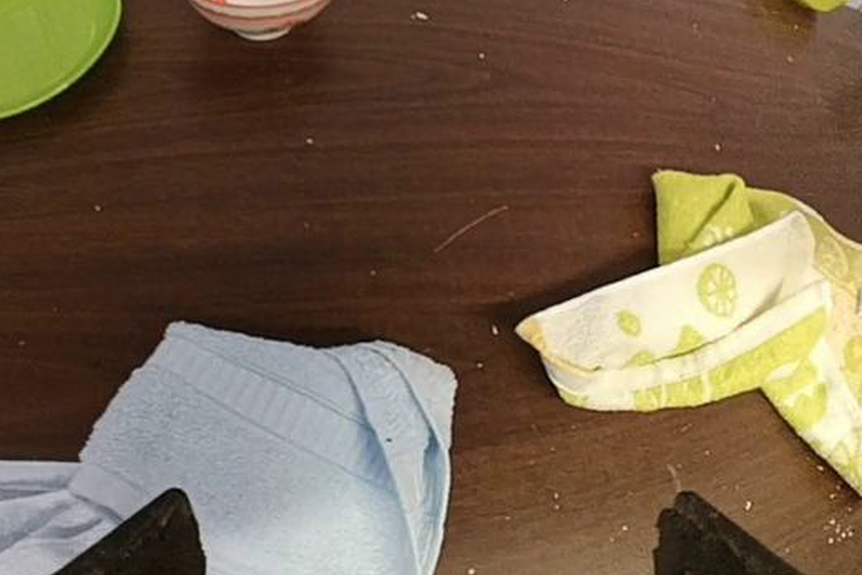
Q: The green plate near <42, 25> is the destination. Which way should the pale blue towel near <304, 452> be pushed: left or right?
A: left
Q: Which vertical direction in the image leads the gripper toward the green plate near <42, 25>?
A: up
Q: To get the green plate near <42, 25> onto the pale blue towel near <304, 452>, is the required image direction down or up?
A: down
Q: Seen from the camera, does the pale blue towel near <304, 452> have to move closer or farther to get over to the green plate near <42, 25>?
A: farther
